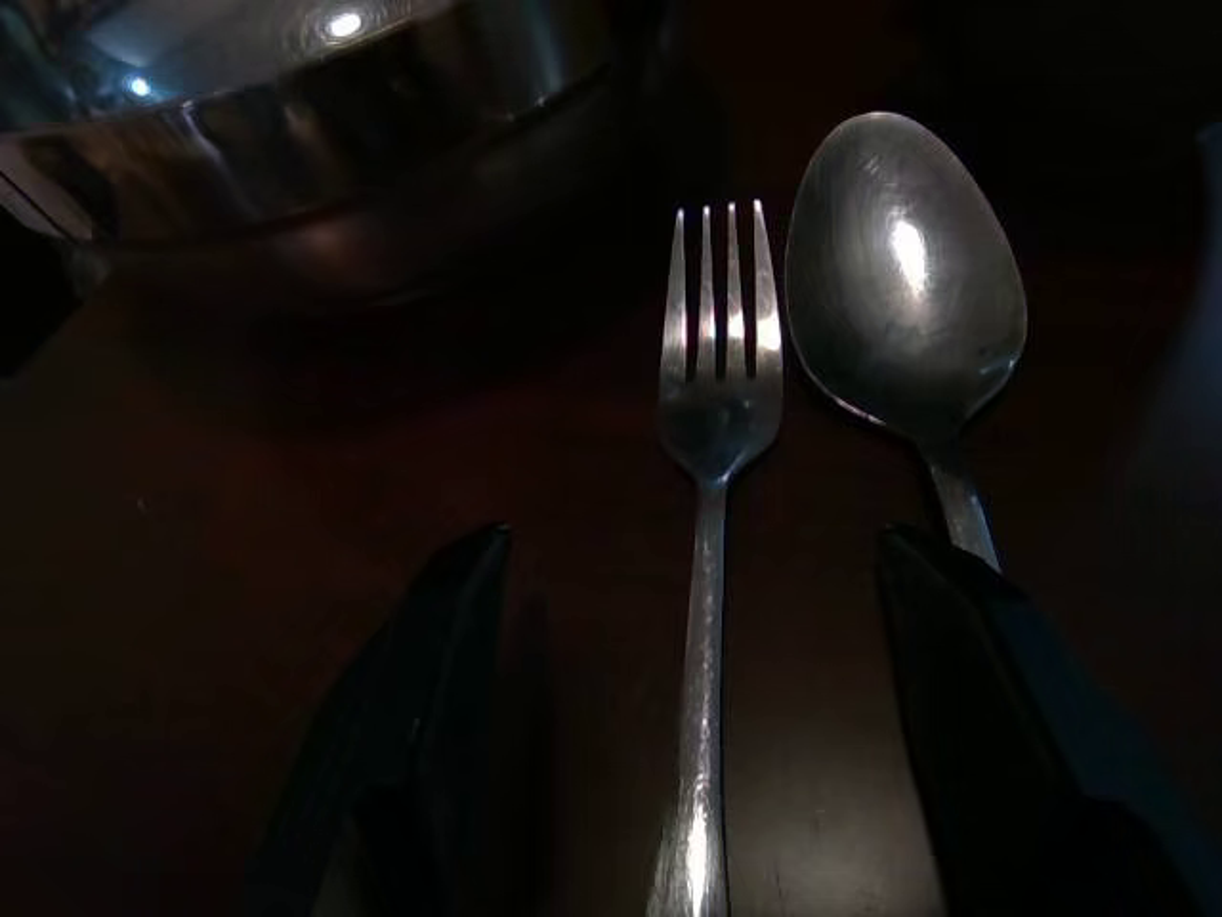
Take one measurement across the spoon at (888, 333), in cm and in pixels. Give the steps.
Physical size ≈ 3.8 cm
Edges: (789, 322), (1021, 350)
Size in the image = √((1021 - 789)² + (350 - 322)²) = 234 px
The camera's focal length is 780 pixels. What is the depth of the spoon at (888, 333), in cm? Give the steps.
Distance = focal length × physical size / size in the image = 780 × 3.8 / 234 = 12.7 cm
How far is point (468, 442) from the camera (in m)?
0.14
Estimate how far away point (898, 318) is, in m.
0.13
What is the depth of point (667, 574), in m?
0.12
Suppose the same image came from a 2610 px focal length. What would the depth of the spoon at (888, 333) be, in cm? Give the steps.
Distance = focal length × physical size / size in the image = 2610 × 3.8 / 234 = 42.4 cm
